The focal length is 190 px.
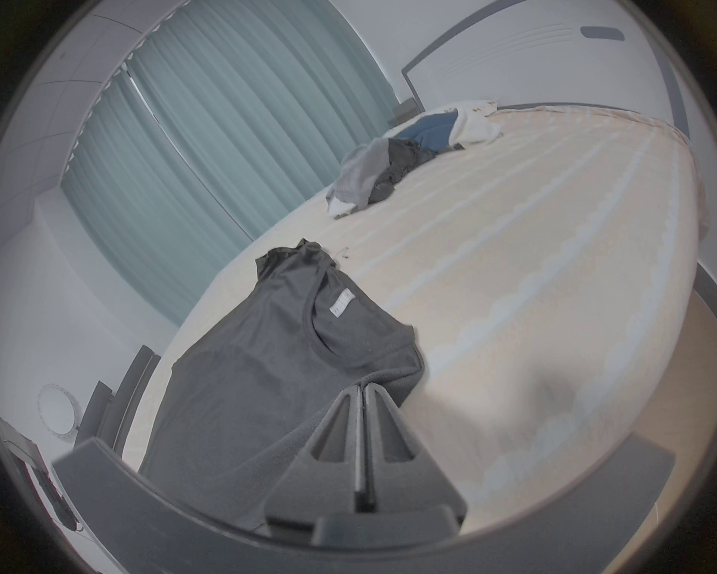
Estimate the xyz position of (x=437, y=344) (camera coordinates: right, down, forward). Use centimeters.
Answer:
(5.5, 4.0, 12.7)

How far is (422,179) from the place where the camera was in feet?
1.205

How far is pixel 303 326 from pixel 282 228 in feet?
2.684

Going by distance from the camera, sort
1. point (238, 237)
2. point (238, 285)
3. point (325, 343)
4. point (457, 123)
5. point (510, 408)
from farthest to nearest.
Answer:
point (238, 237), point (238, 285), point (457, 123), point (325, 343), point (510, 408)

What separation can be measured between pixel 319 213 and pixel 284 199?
3.618 feet

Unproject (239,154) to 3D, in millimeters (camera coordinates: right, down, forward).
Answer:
(-956, -1064, 1212)

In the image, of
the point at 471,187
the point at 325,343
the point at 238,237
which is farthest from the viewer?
the point at 238,237

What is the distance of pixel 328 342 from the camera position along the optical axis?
0.578 feet

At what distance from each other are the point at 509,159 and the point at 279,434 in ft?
1.578

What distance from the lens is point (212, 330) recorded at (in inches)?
16.06

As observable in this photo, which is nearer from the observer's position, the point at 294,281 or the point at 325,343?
the point at 325,343

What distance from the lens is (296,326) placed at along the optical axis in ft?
0.745

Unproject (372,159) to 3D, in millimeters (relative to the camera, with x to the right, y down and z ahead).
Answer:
(31, -282, 380)

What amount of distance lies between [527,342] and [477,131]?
1.618ft

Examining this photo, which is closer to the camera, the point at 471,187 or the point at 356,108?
the point at 471,187

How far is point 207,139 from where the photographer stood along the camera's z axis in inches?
41.92

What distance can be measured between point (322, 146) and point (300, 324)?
161.4 cm

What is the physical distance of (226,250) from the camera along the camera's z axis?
161.8 cm

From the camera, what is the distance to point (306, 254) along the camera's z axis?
0.310 m

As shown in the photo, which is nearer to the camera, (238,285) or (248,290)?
(248,290)

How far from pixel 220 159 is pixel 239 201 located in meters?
0.399

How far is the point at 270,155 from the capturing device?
4.181 feet

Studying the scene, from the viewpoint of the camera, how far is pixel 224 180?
1294 mm
